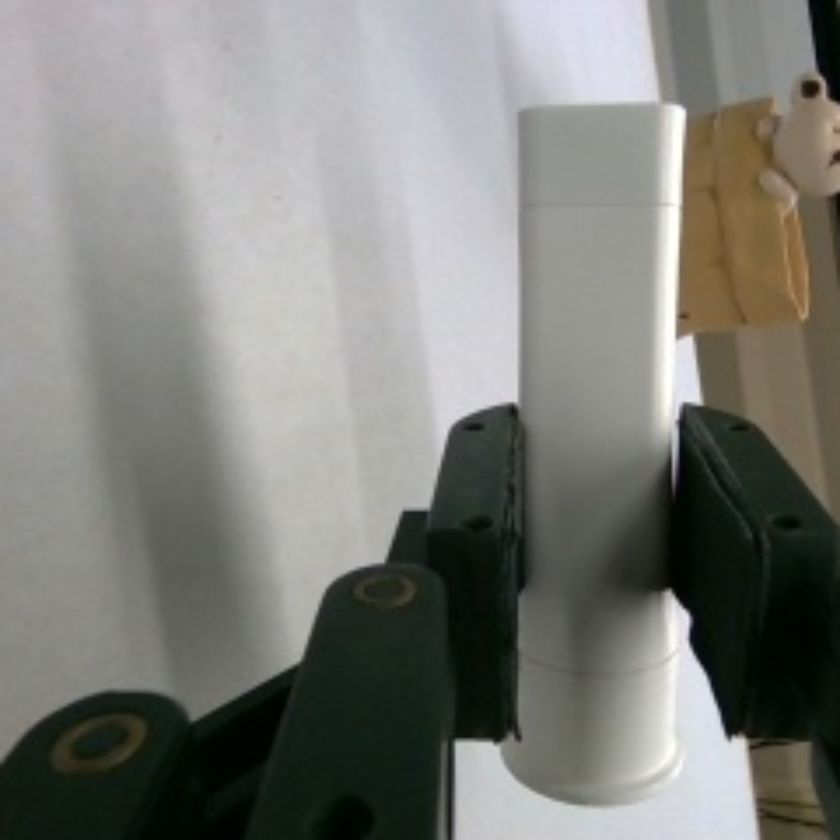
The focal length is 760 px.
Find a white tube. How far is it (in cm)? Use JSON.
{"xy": [593, 754], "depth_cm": 9.4}
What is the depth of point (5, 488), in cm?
9.6
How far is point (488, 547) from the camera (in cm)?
7.1
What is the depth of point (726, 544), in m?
0.077
